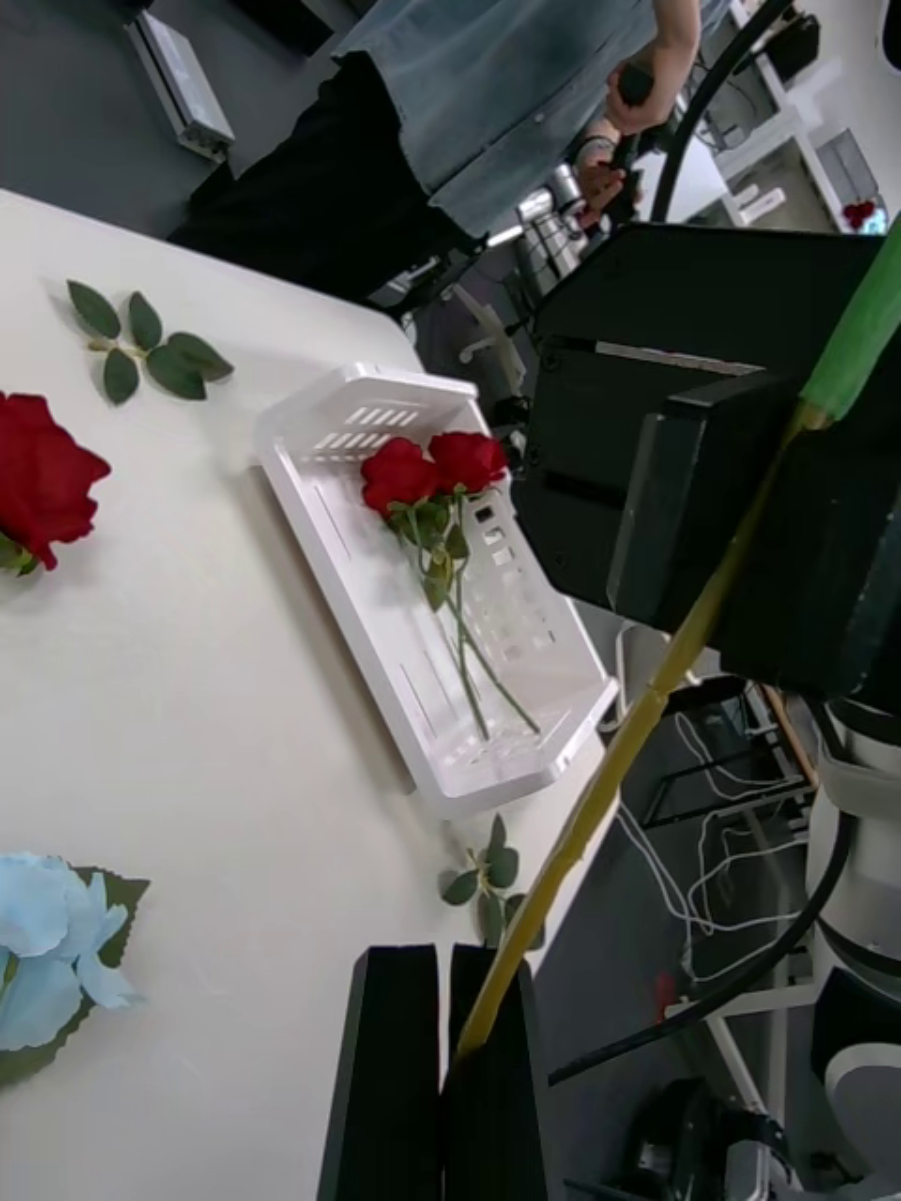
- I'm wondering whether the red rose at pixel x=398, y=470 is less wide than 3.5 cm. Yes or no?
- no
- The slotted white tray is how far from the camera? I need it in cm.
- From the viewpoint of this photo, the slotted white tray is 66.4 cm away.
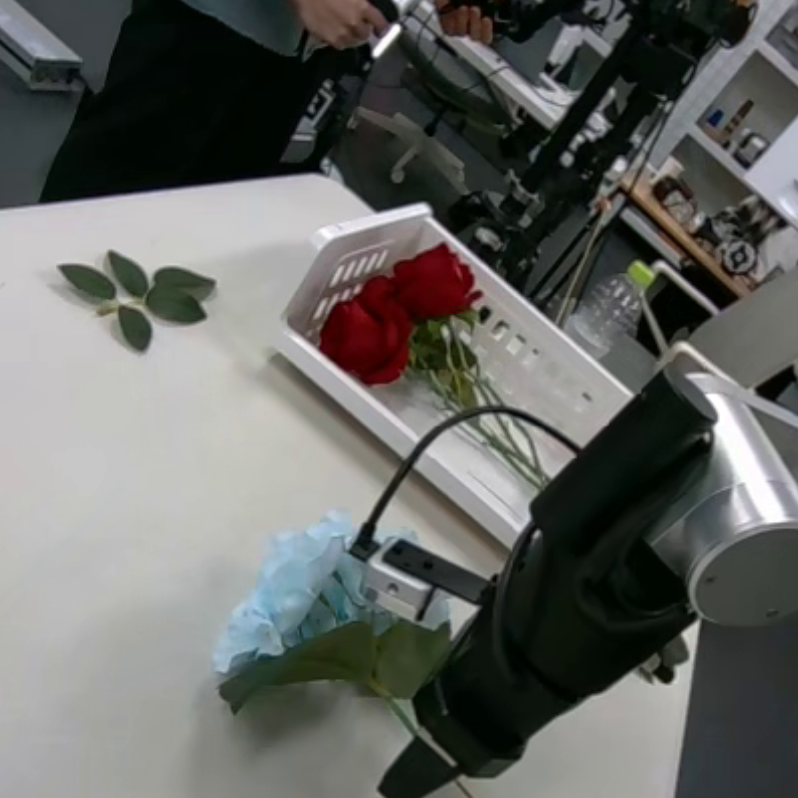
- The red rose at pixel x=435, y=282 is how far from the camera? I need it in cm.
- From the viewpoint of this photo, the red rose at pixel x=435, y=282 is 77.2 cm away.
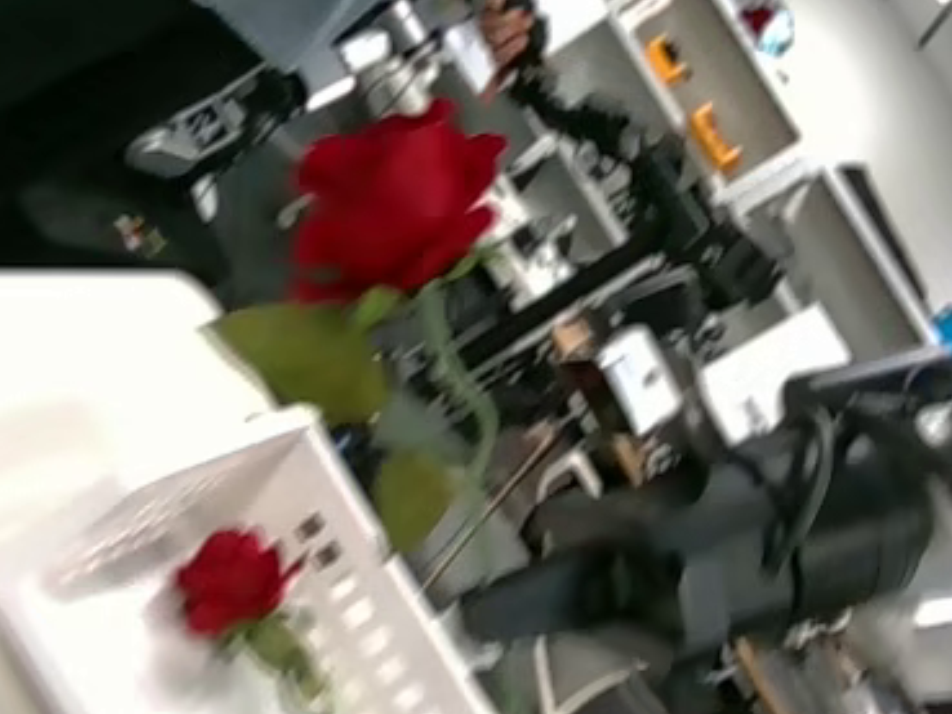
- The red flower at pixel x=233, y=578 is how far from the camera? I need it in cm.
- From the viewpoint of this photo, the red flower at pixel x=233, y=578 is 66.3 cm away.
